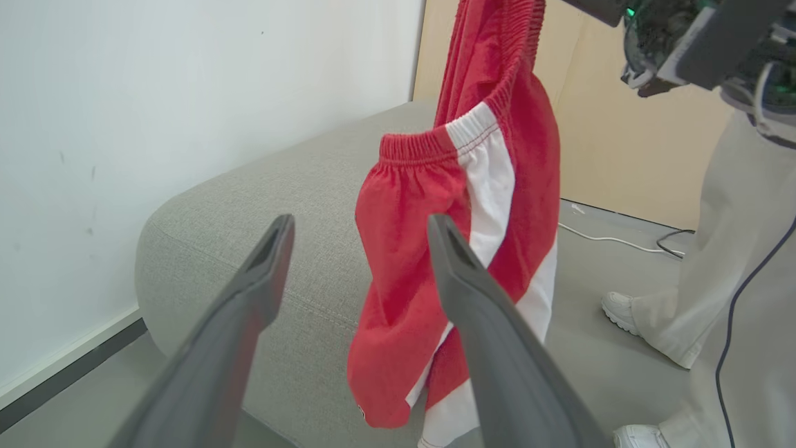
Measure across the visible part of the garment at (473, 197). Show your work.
Real span ≈ 12.2 cm
Endpoints: (360, 191), (558, 202)
Span in pixels = √((558 − 360)² + (202 − 191)²) = 198 px
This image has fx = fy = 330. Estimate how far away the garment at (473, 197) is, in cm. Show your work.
Depth = focal length × real span / span in pixels = 330 × 12.2 / 198 = 20.3 cm
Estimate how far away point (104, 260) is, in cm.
54.6
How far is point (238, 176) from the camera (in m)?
0.55
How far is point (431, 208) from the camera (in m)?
0.19
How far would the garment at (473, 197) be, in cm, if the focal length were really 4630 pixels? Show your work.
Depth = focal length × real span / span in pixels = 4630 × 12.2 / 198 = 285.3 cm
